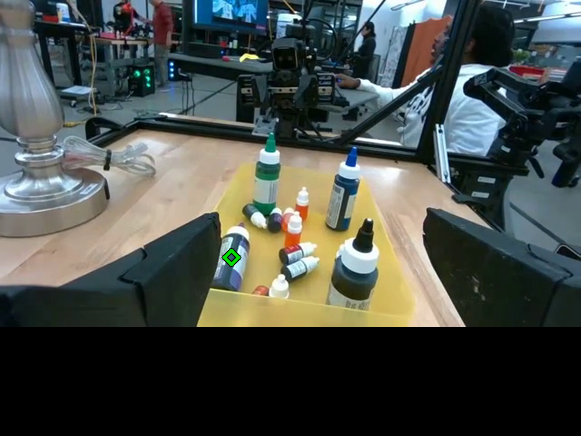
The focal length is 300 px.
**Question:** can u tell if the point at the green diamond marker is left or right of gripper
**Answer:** Left.

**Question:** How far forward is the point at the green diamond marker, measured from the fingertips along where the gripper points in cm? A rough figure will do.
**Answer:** 14 cm.

